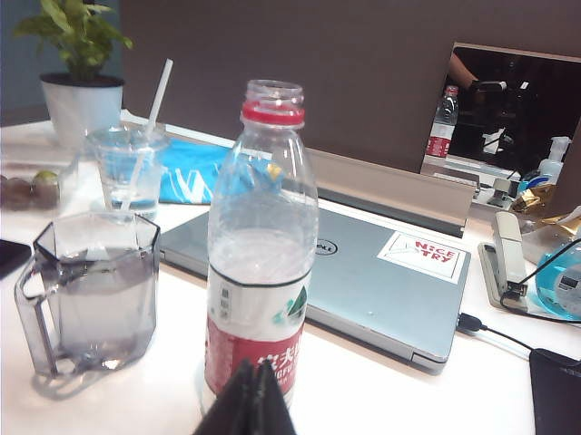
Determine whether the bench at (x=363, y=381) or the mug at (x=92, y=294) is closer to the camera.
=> Going with the mug.
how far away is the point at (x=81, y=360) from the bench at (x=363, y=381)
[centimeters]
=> Around 21.1 cm, point to point.
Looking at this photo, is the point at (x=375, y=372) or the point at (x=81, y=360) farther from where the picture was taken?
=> That's the point at (x=375, y=372).
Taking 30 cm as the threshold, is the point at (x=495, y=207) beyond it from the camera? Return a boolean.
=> True
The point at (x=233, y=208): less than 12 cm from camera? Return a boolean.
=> False
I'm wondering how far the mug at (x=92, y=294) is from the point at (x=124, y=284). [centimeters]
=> About 2.0 cm apart.
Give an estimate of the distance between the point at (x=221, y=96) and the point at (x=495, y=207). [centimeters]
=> 56.8 cm or so.
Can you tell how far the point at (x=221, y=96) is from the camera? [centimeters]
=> That's 86.3 cm.
